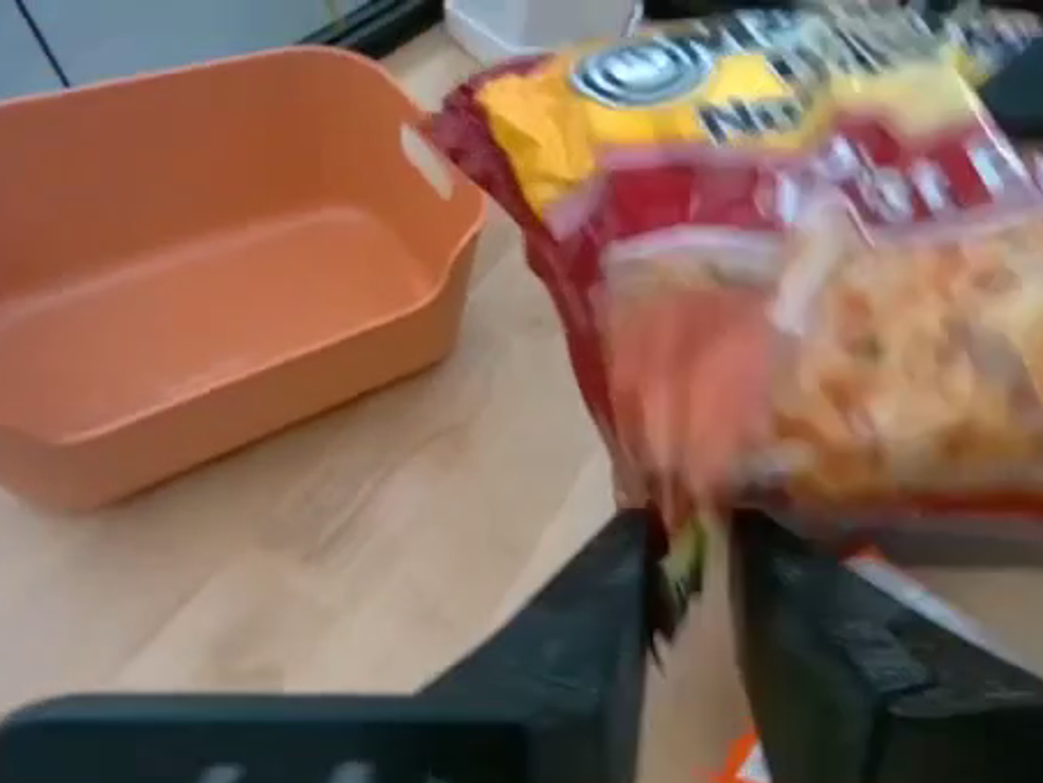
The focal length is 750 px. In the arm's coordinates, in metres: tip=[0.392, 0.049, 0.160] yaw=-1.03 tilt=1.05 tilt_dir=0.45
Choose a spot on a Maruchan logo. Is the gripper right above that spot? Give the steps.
Maruchan logo: at (640, 72)
Going straight down, the gripper lands at: (691, 553)
Error right in the picture ≈ -0.014 m
Error up in the picture ≈ 0.069 m
Picture right, in the arm's axes = (cos(yaw), sin(yaw)) = (cos(-1.03), sin(-1.03)) = (0.515, -0.857)
Picture up, in the arm's axes = (-sin(yaw), cos(yaw)) = (0.857, 0.515)
Move = error right × picture right + error up × picture up = -0.014 × (0.515, -0.857) + 0.069 × (0.857, 0.515) = (0.052, 0.048) m
New position = tip + move = (0.392, 0.049) + (0.052, 0.048) = (0.444, 0.097) m
Length of the move = √(0.052² + 0.048²) = 0.071 m
Lined up (within 0.02 m)? 0.071 ≥ 0.02, so no
